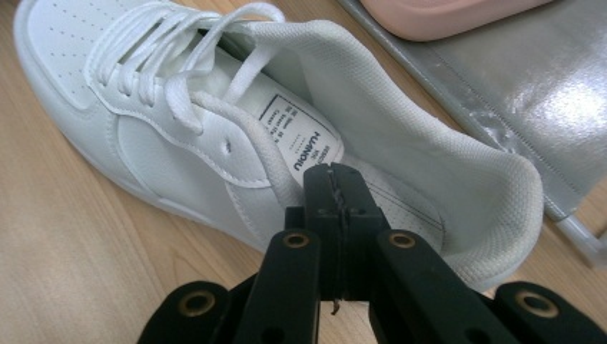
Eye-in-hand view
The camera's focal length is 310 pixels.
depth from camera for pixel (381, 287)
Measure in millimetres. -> Approximately 70 millimetres.
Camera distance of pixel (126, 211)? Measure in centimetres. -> Looks like 18.7 centimetres.
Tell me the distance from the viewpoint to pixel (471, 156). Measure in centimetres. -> 9.9 centimetres, roughly.
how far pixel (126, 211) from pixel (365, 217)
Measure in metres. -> Roughly 0.164 metres in a straight line.
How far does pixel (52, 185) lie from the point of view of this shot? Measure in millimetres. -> The depth is 190 millimetres.
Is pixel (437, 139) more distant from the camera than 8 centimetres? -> Yep
